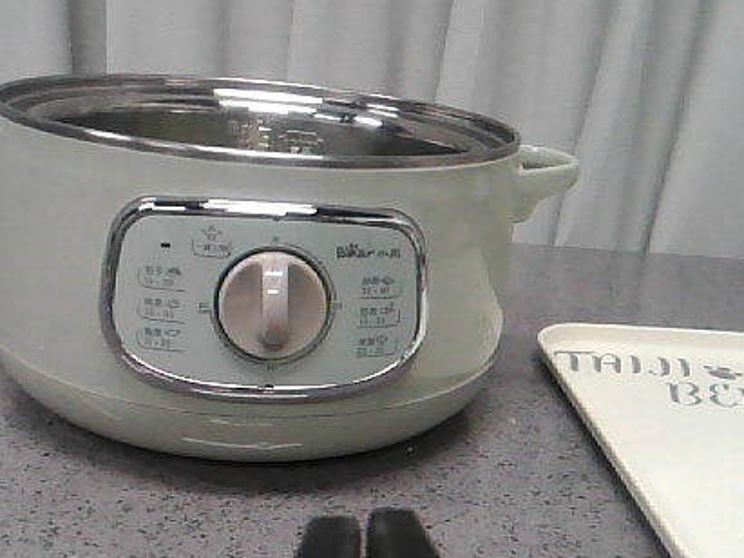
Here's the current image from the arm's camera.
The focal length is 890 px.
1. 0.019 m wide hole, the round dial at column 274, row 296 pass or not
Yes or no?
No.
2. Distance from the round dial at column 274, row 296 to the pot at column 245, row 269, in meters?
Around 0.014 m.
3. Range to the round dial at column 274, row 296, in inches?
Around 12.0 in.
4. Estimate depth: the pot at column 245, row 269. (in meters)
Around 0.308 m.
